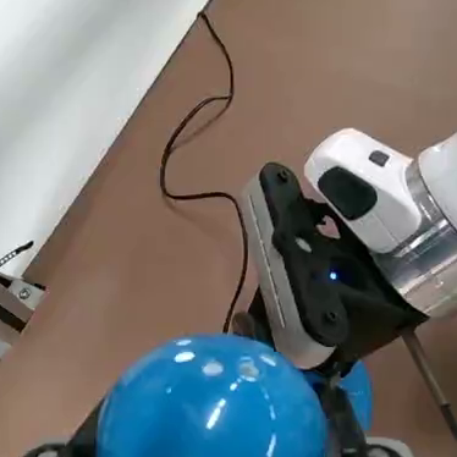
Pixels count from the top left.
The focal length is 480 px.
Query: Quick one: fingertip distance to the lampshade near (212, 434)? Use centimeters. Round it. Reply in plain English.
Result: Approximately 5 centimetres.
